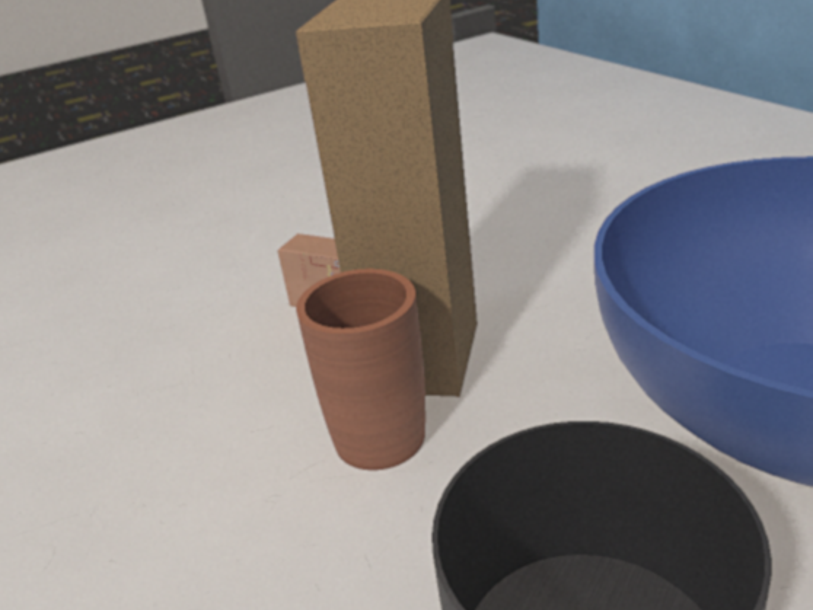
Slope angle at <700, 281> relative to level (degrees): 51
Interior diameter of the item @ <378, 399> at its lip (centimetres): 4
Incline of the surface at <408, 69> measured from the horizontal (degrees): 90
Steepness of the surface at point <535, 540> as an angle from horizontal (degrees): 87
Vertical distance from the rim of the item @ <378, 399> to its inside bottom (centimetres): 6
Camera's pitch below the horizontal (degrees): 32
